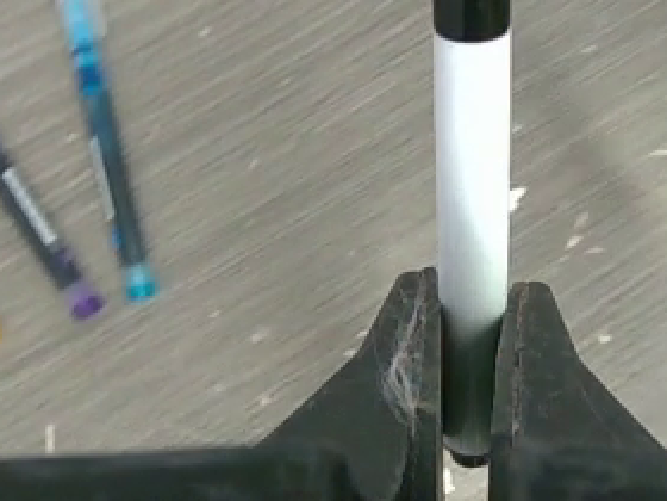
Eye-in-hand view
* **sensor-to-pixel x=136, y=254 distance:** 0.34 metres
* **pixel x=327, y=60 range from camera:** 0.35 metres
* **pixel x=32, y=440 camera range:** 0.34 metres
